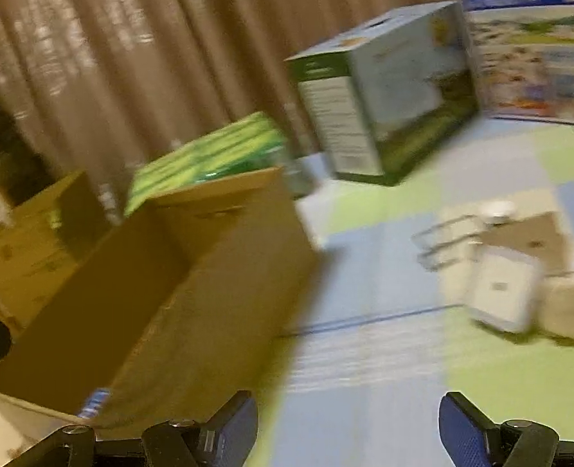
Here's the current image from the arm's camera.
[INFO] the point at (529, 109) camera depth (centimetres): 66
[INFO] the point at (254, 25) behind the point at (358, 152) (depth) (centimetres): 84
[INFO] camera range to the point at (5, 341) (centimetres): 20
[INFO] d_depth(the point at (204, 146), the point at (409, 449)) (centimetres): 51
[INFO] camera range to the point at (338, 440) (centimetres): 35
